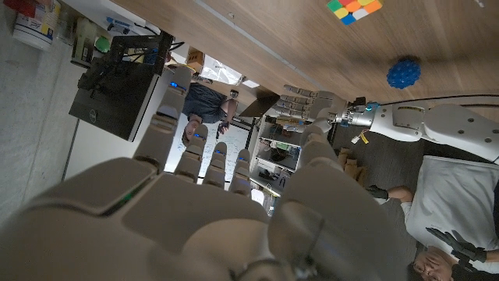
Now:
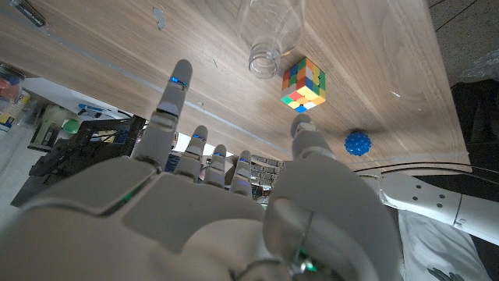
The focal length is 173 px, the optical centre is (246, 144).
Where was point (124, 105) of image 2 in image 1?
[152, 18]
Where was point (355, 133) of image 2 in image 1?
[403, 62]
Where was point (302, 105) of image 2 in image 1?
[350, 14]
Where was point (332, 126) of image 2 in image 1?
[378, 52]
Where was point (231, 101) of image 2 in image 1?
[266, 13]
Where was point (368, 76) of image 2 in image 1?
out of view
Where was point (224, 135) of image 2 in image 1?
[252, 60]
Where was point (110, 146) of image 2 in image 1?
[141, 66]
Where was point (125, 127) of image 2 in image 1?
[153, 45]
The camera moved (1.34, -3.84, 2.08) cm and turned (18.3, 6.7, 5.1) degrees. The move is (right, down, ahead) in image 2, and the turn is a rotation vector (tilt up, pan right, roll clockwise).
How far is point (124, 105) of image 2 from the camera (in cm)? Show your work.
Same point in image 1: (152, 18)
Lens distortion: small, but non-square pixels can throw off triangulation
Depth ≈ 58.3 cm
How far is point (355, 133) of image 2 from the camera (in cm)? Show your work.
Same point in image 1: (403, 62)
Lens distortion: small, but non-square pixels can throw off triangulation
Depth ≈ 46.7 cm
